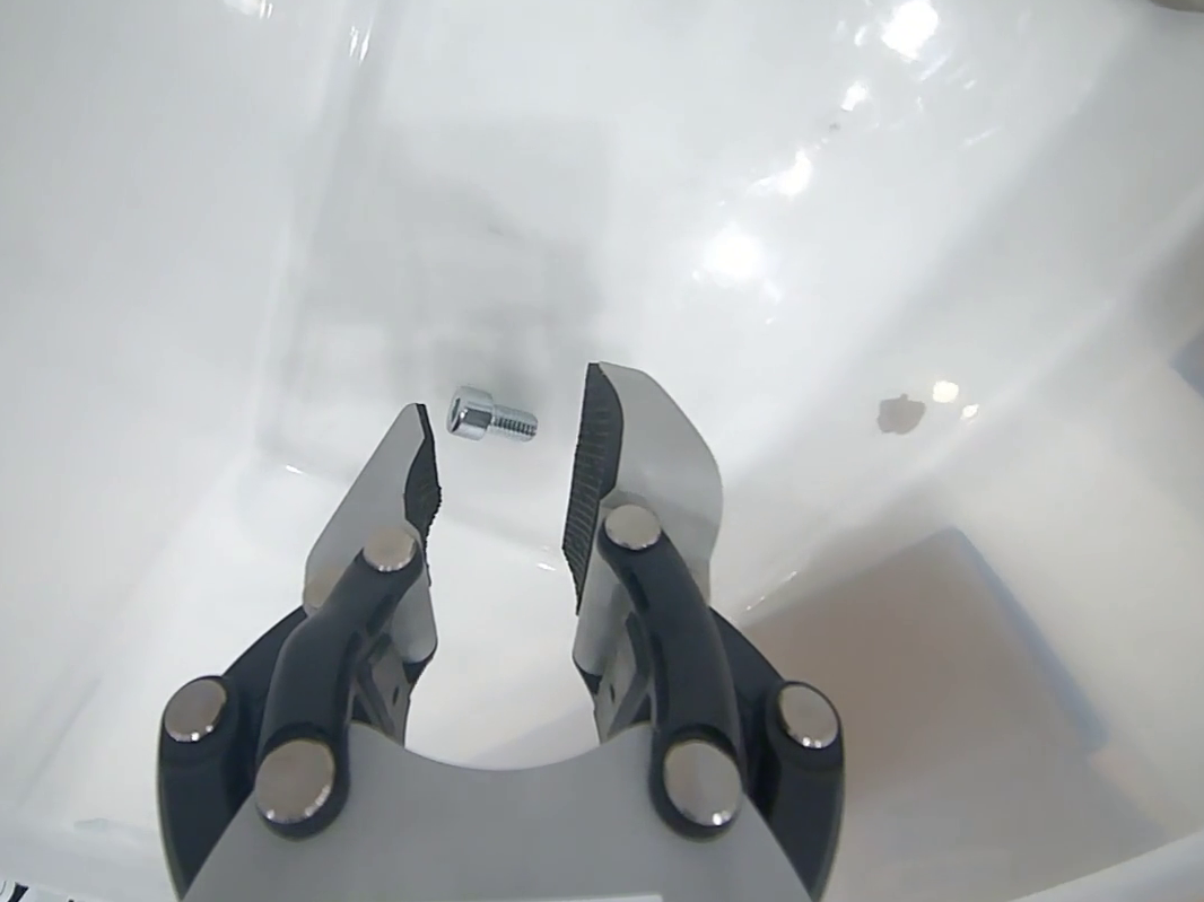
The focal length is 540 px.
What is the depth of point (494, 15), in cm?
9.6
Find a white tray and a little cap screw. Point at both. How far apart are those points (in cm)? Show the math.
White tray: pixel (99, 129), depth: about 10.8 cm
Little cap screw: pixel (491, 418), depth: about 14.6 cm
Difference in the image plane: about 10.2 cm
Depth difference = 14.6 - 10.8 = 3.8 cm
Total distance = sqrt(difference in the image plane^2 + depth difference^2) = sqrt(10.2^2 + 3.8^2) = 10.9 cm
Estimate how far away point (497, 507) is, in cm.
16.7
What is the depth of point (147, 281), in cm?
12.8
